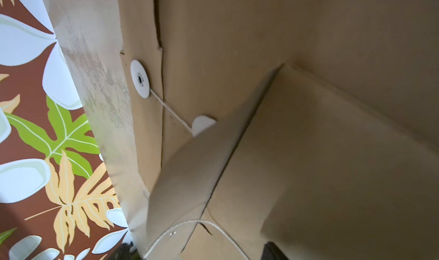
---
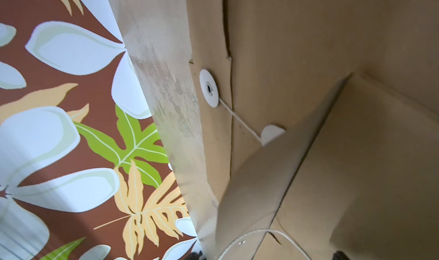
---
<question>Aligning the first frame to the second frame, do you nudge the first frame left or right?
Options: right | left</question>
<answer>right</answer>
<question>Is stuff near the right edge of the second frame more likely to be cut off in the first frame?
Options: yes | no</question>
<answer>no</answer>
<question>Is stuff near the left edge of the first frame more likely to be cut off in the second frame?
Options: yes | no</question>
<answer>no</answer>
